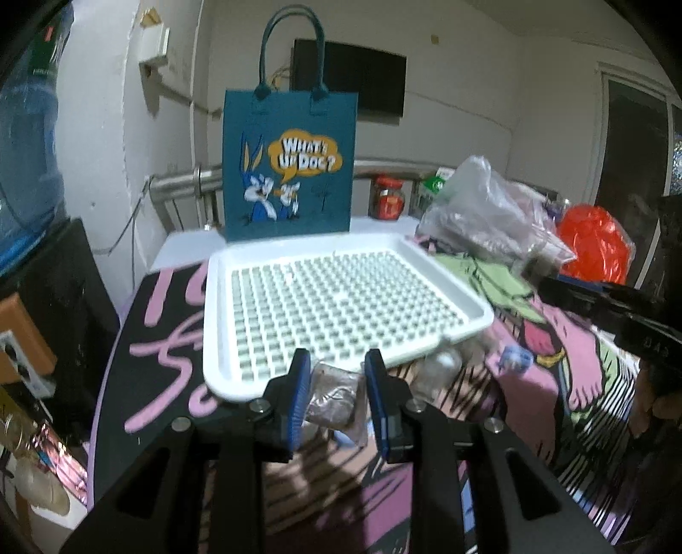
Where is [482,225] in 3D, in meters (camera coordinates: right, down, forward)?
(0.303, -0.131, 0.479)

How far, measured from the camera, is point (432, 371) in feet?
0.759

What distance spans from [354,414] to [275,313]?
7.96 inches

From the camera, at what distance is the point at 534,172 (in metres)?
1.744

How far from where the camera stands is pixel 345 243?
1.415 feet

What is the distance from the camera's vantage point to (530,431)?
7.02 inches

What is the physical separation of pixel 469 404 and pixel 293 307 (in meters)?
0.222

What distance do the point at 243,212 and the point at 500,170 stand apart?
2.602 meters

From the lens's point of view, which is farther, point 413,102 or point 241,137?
point 413,102

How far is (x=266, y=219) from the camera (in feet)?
1.615

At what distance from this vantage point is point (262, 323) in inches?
10.93

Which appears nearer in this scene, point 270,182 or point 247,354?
point 247,354

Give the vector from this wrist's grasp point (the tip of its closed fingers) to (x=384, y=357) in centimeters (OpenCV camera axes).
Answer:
(4.0, 2.5, 8.7)

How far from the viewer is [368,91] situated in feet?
4.312

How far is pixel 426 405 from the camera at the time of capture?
8.0cm

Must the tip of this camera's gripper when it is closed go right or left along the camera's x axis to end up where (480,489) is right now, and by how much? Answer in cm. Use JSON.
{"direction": "right", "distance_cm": 4.0}

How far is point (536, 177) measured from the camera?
174.3cm

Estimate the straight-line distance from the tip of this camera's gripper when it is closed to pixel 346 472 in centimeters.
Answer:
11.1

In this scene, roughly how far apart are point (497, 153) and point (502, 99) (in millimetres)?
573

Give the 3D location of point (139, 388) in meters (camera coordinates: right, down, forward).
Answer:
(-0.200, 0.101, 0.193)

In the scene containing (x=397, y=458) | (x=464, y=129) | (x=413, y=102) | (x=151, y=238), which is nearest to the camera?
(x=397, y=458)

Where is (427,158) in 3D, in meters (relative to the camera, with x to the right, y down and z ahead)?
(0.697, -1.012, 1.784)

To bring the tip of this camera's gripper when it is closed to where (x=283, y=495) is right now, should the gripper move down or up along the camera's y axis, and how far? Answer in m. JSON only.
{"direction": "down", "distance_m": 0.116}

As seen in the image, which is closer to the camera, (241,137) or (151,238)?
(241,137)

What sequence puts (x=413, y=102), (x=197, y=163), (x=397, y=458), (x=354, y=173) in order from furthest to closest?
(x=413, y=102) → (x=197, y=163) → (x=354, y=173) → (x=397, y=458)

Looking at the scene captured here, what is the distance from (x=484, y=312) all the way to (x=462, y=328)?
0.183 feet

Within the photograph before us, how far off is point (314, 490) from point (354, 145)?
541 millimetres
